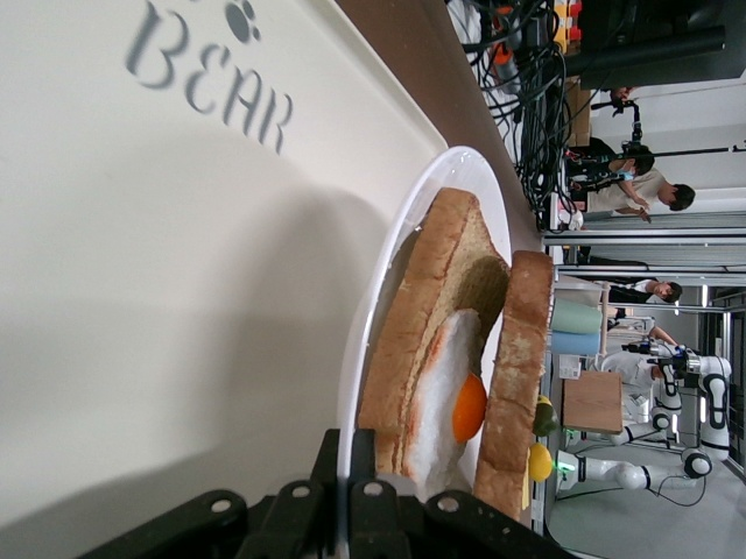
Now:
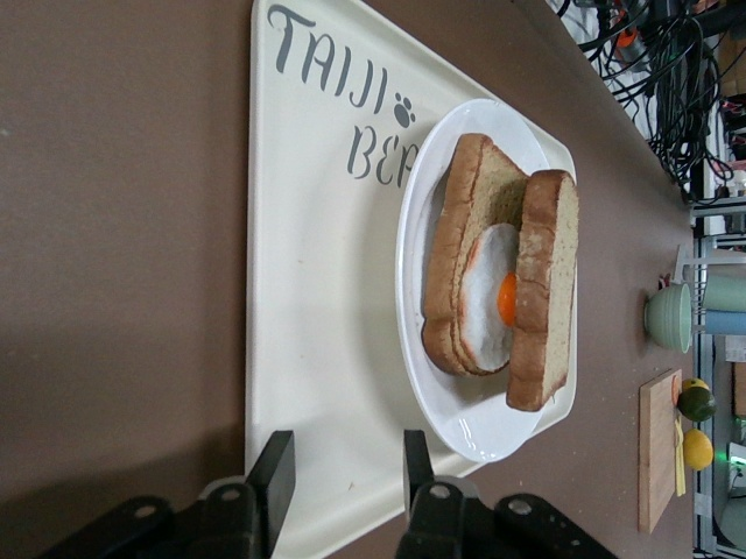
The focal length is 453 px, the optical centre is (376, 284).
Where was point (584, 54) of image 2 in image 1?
[467, 57]
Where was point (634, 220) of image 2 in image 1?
hidden
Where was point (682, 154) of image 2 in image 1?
[538, 185]
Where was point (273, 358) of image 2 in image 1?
out of view
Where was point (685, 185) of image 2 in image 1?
[539, 214]
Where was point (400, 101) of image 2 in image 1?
[237, 3]
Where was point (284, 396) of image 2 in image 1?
out of view
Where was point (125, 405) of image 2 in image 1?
out of view
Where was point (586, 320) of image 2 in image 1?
hidden
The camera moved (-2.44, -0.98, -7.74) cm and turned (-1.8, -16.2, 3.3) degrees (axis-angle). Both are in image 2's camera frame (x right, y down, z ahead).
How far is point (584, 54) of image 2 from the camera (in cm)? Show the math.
In image 1: (467, 57)
Lens distortion: small
Corrected for the turn = (467, 57) rotated by (1.8, 16.2, -3.3) degrees = (599, 5)
Shift in y = 5 - 54 = -49 px
Pixels from centre = 5 - 284 = -279 px
Depth = (focal length × move down - pixels from centre × move ahead) / shift = (453 × (-0.98) - (-279) × (-7.74)) / (-49) = (-443.94 - 2159.46) / (-49) = -2603.4 / (-49) = 53.1 cm
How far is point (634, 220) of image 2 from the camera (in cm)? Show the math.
In image 1: hidden, so can't triangulate
Depth by eye ≈ 71.8 cm
